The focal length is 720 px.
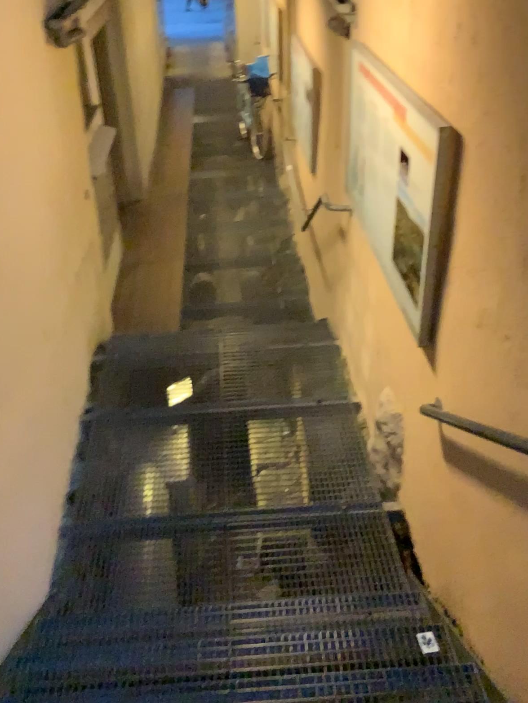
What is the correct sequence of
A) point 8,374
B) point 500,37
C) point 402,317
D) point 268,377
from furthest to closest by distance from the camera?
point 268,377
point 402,317
point 8,374
point 500,37

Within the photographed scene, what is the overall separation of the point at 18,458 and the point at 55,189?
1668 millimetres

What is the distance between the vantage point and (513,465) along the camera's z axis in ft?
7.14

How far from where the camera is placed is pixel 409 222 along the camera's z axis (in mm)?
3113

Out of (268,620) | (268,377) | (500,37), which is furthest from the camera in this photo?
(268,377)

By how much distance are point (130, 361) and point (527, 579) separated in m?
3.33

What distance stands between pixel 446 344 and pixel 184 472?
1828 millimetres

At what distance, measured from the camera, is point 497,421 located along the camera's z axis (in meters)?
2.30

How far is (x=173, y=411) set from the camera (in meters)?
4.46

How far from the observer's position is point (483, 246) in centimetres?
232

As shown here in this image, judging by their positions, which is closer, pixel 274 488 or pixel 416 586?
pixel 416 586

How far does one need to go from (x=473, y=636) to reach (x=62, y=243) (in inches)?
119

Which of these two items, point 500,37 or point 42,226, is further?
point 42,226

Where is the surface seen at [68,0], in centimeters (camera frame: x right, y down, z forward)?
(-109, -197, 394)

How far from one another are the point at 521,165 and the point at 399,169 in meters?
1.21

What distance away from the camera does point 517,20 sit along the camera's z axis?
75.8 inches

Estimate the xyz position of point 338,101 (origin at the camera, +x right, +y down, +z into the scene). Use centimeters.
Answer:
(49, -163, 466)

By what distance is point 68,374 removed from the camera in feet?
14.0

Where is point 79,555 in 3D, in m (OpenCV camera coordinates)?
(-0.90, 0.99, 3.53)

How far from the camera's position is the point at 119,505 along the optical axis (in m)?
3.83

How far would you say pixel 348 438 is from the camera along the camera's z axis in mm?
4214

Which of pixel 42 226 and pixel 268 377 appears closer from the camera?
pixel 42 226

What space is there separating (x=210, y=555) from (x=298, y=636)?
2.64 ft
